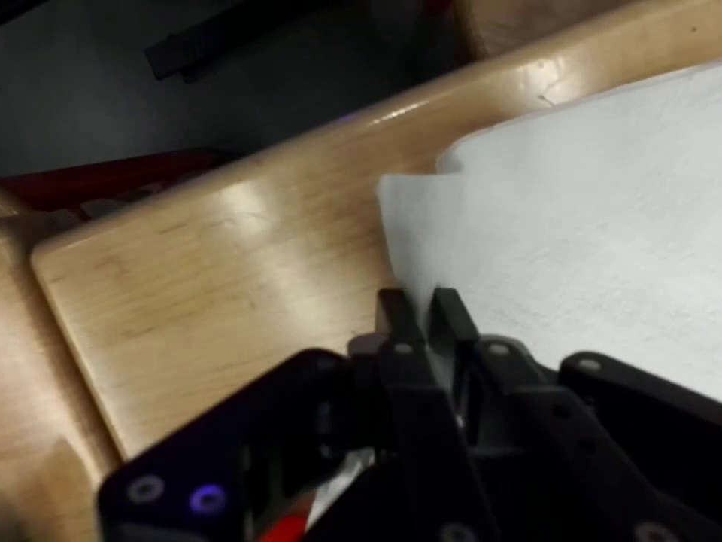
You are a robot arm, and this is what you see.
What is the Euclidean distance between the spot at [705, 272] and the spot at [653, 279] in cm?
About 1.6 centimetres.

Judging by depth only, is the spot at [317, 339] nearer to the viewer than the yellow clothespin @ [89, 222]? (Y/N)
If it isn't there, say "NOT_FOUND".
NOT_FOUND

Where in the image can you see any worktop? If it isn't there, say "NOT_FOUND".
[201, 300]

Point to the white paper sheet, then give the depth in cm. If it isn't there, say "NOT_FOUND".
[637, 226], 18.2 centimetres

